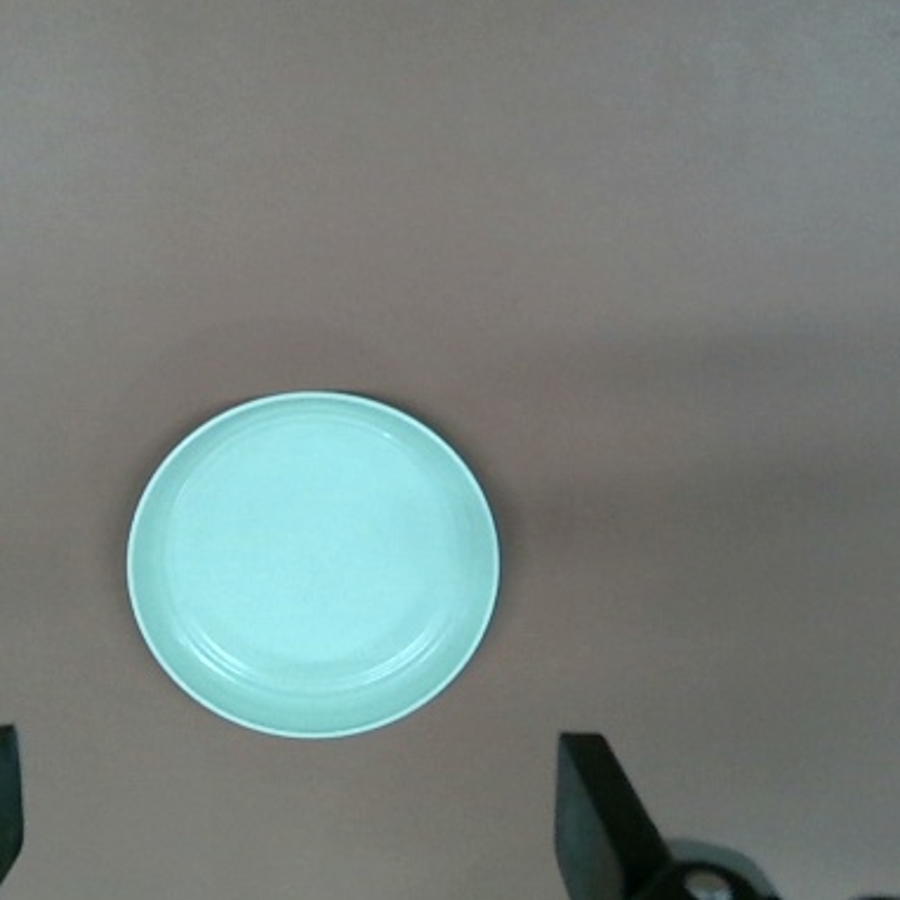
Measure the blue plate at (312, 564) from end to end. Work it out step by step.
True size ≈ 20.0 cm
Endpoints: (128, 565), (498, 565)
Size in the image = 498 − 128 = 370 px
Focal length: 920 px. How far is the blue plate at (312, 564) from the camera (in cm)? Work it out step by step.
Depth = focal length × true size / size in the image = 920 × 20.0 / 370 = 49.7 cm
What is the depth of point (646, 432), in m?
0.498
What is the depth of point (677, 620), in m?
0.524
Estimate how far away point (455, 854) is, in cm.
56.0
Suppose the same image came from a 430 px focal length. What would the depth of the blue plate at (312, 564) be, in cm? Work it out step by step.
Depth = focal length × true size / size in the image = 430 × 20.0 / 370 = 23.2 cm
